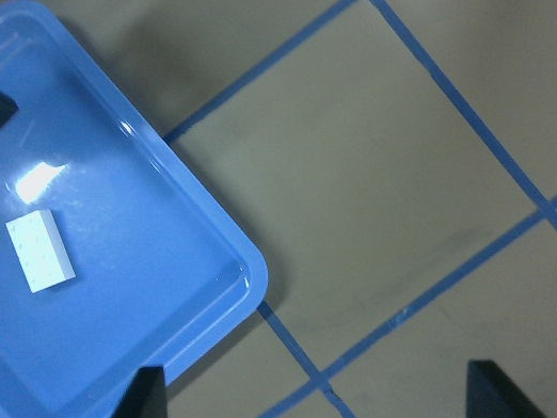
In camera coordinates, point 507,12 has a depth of 408 millimetres.
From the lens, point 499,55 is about 410 millimetres away.
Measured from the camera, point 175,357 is 402 millimetres away.
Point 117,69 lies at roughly 432 millimetres from the camera.
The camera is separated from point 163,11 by 429 millimetres.
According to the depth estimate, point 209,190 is 429 millimetres from the camera.
